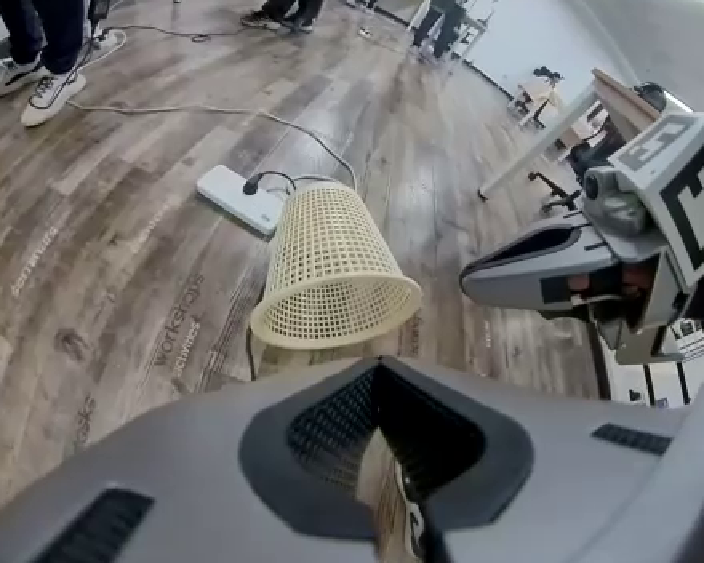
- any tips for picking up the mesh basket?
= grip it gently by the rim or side so the thin plastic doesn't bend, and watch out for the cables nearby.
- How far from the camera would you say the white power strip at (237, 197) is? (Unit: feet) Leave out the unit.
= 1.7
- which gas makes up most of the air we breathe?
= nitrogen
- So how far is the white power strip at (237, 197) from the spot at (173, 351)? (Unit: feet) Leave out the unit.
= 1.2
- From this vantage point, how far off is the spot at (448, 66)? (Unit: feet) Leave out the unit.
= 8.4
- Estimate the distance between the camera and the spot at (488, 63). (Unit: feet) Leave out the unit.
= 10.8
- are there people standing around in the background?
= yes, you can see the legs and shoes of a few people near the top.
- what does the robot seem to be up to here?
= it looks like it's reaching toward a cream mesh basket, maybe to pick it up.
